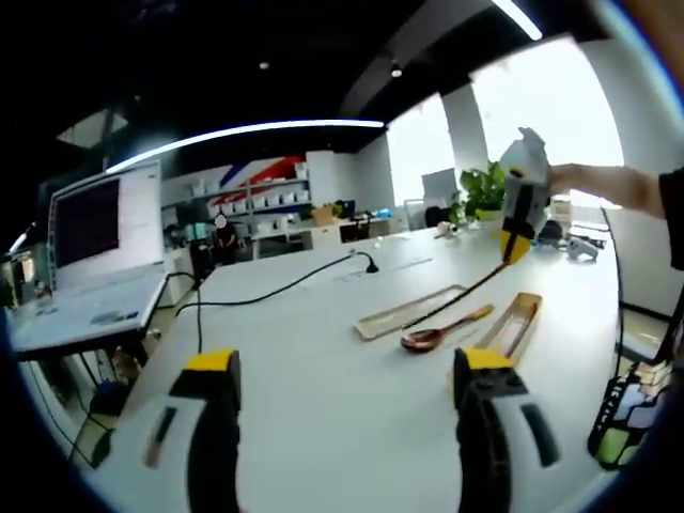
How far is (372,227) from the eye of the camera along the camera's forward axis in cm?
327.6

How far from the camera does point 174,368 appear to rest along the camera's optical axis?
218mm

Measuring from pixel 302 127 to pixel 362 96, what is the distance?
1.756m

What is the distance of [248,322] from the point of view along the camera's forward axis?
37.9 centimetres

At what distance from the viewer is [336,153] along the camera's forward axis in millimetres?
5003

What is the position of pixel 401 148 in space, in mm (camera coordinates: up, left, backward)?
(1866, -931, -3656)

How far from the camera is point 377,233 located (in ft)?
10.810

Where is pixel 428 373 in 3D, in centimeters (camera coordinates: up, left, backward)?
(-13.2, -8.5, -20.7)

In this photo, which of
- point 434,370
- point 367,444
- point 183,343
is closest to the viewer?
point 367,444

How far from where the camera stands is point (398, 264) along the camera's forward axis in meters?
0.662

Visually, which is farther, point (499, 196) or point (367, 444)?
point (499, 196)

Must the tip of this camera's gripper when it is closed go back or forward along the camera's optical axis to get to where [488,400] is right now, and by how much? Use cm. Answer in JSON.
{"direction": "back", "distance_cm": 7.3}

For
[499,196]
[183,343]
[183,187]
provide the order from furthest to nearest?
[183,187] → [499,196] → [183,343]

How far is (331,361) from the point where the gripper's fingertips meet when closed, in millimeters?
156

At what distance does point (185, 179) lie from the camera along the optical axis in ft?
12.323

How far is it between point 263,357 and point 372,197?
189.50 inches

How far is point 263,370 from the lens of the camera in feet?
0.782

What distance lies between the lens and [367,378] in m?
0.216

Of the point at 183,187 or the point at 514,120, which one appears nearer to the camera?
the point at 514,120

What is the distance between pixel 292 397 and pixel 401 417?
11.3 cm

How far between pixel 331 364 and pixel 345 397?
0.195ft

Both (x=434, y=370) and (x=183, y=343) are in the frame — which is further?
(x=183, y=343)

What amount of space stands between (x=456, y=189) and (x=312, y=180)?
3.342 m

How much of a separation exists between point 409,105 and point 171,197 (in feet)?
16.658

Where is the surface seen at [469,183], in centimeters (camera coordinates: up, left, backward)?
(31.6, -55.5, -89.5)

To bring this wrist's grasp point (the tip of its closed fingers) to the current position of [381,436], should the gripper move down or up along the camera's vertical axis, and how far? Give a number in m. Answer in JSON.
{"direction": "down", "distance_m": 0.103}

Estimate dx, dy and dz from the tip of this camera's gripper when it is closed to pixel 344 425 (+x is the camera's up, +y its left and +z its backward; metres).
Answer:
(-0.103, 0.002, -0.029)
